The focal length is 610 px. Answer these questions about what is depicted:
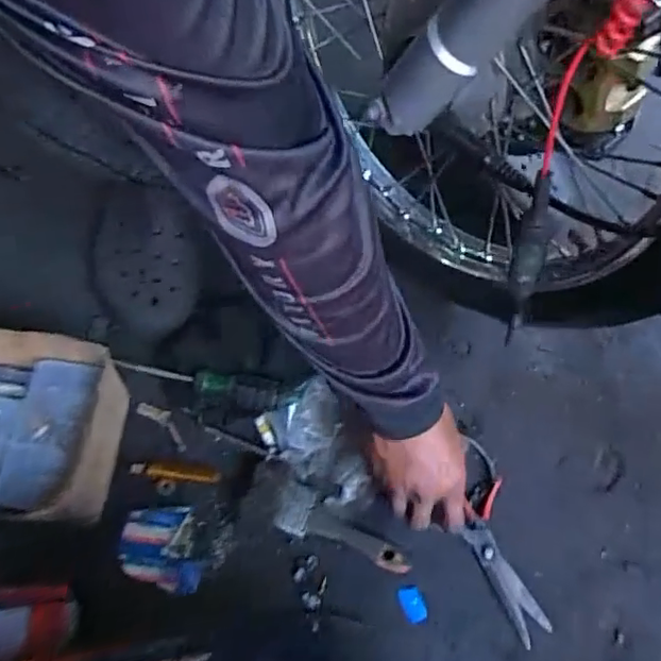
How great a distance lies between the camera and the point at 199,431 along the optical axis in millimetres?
622

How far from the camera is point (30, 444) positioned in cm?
53.3

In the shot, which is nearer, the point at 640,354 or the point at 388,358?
the point at 388,358

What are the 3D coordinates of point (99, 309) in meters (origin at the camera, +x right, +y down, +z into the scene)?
(-0.253, -0.023, 0.668)

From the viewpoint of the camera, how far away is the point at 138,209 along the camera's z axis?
649mm

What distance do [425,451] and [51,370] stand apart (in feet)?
1.107

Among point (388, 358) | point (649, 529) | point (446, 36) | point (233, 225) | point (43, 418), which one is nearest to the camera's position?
point (233, 225)

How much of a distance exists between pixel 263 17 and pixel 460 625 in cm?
52.0

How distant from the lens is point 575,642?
0.555 m

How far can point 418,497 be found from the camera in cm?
52.3

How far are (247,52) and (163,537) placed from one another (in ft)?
1.502

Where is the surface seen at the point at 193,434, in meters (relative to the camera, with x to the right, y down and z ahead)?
(-0.139, 0.105, 0.620)

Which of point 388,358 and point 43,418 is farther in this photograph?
point 43,418

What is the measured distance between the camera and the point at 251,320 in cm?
64.2

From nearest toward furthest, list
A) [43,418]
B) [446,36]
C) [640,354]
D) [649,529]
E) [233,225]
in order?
[233,225], [446,36], [43,418], [649,529], [640,354]

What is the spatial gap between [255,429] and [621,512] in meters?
0.374

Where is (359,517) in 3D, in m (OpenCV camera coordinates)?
(0.028, 0.179, 0.585)

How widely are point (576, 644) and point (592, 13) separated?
1.732 feet

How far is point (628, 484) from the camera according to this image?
61.8 centimetres

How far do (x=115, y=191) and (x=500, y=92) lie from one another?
0.417 m

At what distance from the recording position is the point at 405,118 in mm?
448

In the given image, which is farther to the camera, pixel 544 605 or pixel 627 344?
pixel 627 344

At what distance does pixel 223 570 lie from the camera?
1.836ft
